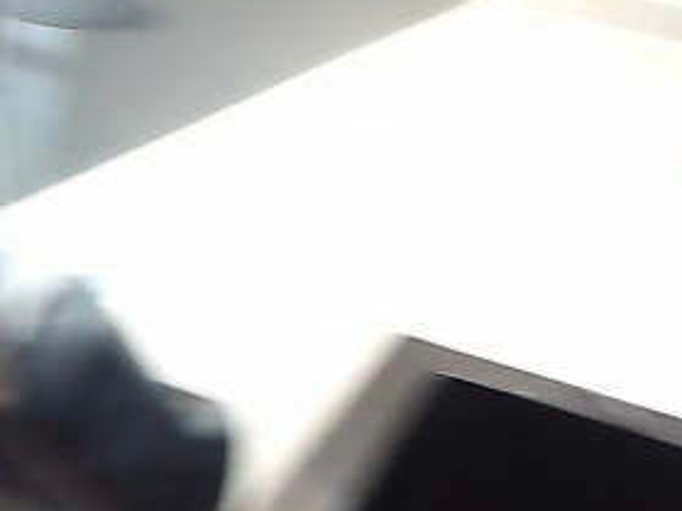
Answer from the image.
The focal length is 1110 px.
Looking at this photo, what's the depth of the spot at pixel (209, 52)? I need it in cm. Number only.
54.9

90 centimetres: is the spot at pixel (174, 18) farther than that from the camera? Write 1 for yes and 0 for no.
0

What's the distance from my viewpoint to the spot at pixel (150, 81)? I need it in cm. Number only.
49.8

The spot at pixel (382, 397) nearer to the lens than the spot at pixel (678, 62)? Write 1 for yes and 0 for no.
1

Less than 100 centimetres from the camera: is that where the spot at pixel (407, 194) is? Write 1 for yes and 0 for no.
1

